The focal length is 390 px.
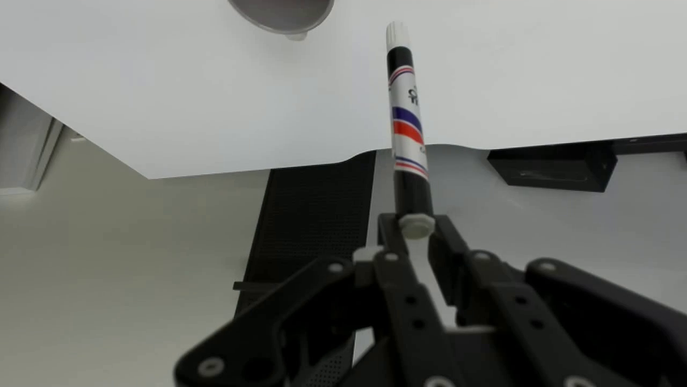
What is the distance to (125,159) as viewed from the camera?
825 mm

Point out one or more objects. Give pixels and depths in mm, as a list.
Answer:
- slim black-and-white marker [408,129]: 183 mm

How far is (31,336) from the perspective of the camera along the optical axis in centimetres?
128.0

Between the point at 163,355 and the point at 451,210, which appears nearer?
the point at 451,210

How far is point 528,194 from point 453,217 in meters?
0.172

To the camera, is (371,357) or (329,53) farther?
(329,53)

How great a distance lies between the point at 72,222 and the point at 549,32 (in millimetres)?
1596

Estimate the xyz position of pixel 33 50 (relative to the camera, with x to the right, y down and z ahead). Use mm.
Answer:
(-442, -205, 559)

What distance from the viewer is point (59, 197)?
4.917 feet

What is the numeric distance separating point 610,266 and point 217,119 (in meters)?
0.805

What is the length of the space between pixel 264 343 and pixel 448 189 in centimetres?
90.4

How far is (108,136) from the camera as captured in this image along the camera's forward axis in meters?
0.751

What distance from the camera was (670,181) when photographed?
0.822 metres

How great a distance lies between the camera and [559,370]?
0.073 meters

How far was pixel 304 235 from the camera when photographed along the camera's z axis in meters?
1.016

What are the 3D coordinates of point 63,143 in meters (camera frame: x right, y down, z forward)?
(-1.155, -0.213, 1.615)

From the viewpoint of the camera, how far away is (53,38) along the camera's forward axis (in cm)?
53.3

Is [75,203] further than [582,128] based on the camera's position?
Yes
